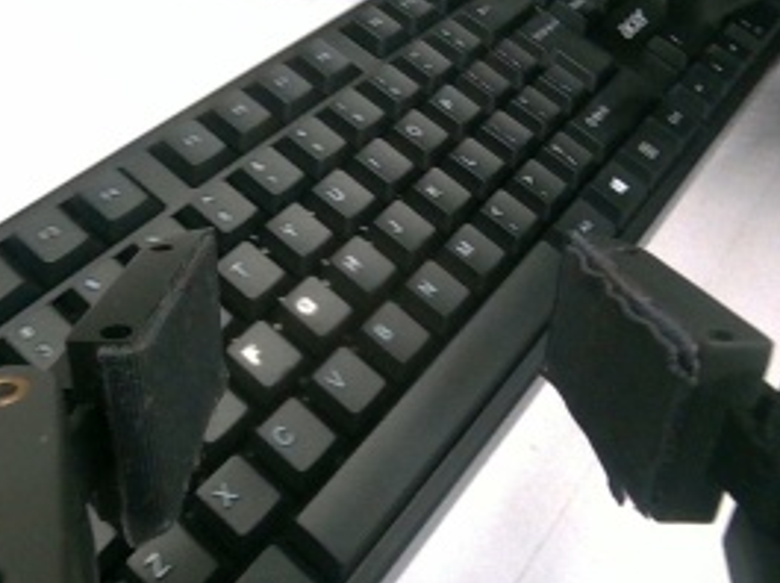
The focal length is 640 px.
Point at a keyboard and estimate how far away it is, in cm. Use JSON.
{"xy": [484, 122], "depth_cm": 21.1}
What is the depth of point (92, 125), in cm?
20.5
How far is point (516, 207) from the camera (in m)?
0.19
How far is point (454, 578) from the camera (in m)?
0.16
